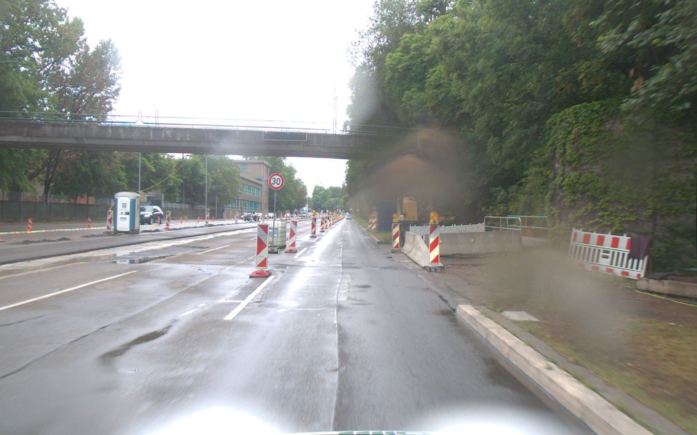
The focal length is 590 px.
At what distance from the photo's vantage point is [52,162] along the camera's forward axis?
173ft

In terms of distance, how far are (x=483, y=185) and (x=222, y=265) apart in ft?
65.9

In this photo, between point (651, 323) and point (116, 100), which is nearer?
point (651, 323)

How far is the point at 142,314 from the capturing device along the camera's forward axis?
878cm

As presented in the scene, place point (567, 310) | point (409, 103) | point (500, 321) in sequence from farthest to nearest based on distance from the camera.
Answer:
point (409, 103) → point (567, 310) → point (500, 321)

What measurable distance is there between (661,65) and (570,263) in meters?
6.71

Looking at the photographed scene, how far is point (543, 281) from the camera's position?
43.8 feet

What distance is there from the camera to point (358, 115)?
46.7 m

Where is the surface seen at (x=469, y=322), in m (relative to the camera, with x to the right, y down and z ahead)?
(1.68, 1.50, 8.51)

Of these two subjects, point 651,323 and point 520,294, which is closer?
point 651,323

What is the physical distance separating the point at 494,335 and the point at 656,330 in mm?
2179

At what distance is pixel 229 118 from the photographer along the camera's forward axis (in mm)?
33220

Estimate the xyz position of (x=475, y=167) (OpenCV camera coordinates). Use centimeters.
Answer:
(655, -239, 3181)

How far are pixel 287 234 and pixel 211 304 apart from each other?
1372cm

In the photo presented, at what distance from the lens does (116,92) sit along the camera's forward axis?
6070 cm

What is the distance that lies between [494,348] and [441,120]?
106 feet

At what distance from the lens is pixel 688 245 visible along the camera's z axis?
13305 millimetres

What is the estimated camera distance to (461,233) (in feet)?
71.1

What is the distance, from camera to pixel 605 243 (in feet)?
47.2

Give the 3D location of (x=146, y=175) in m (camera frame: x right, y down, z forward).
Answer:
(-27.04, -4.73, 76.15)

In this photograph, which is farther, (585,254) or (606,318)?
(585,254)

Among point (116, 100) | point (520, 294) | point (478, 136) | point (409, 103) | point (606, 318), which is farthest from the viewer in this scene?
point (116, 100)

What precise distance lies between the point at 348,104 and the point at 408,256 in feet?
93.7
